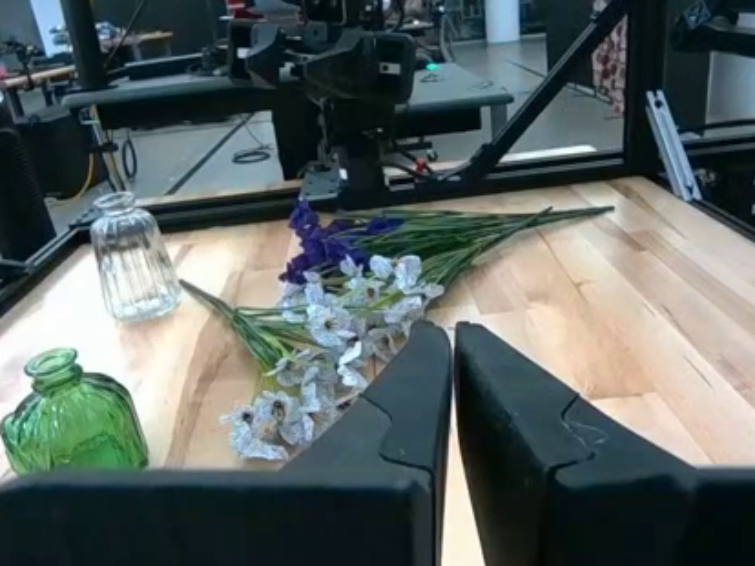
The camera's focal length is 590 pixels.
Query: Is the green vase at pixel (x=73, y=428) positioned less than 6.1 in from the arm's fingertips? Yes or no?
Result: No
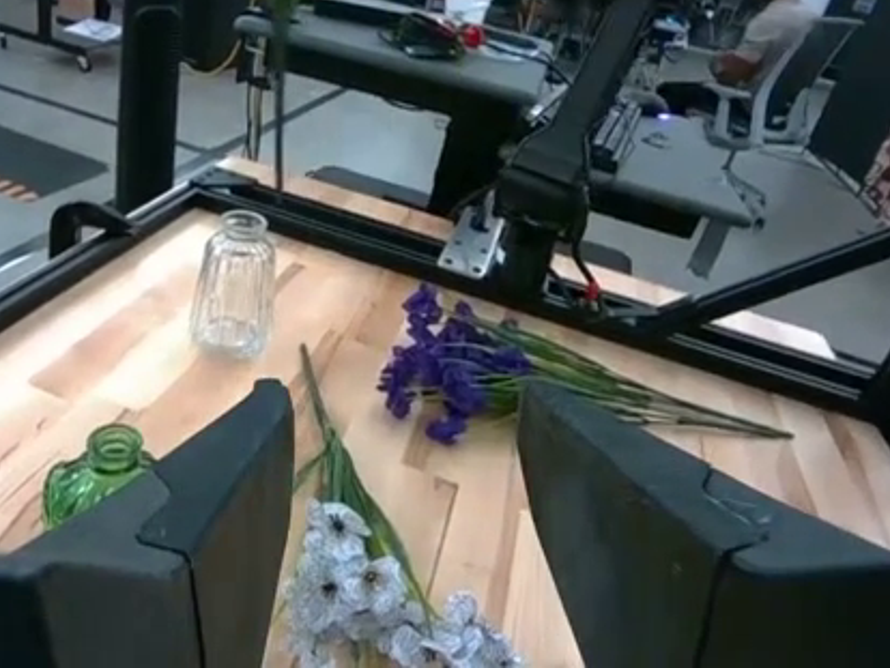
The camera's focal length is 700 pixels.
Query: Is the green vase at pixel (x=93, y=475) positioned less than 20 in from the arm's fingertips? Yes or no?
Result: Yes
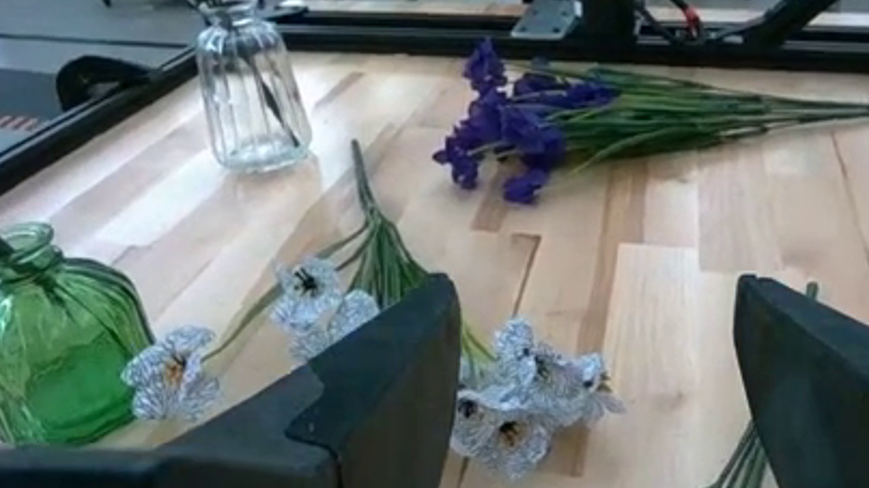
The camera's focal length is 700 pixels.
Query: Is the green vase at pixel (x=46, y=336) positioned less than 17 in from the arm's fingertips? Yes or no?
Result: Yes
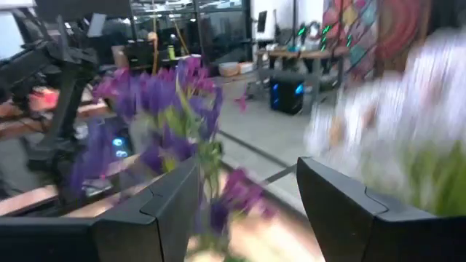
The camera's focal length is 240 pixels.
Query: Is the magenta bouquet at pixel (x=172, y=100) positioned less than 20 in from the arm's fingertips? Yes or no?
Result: Yes
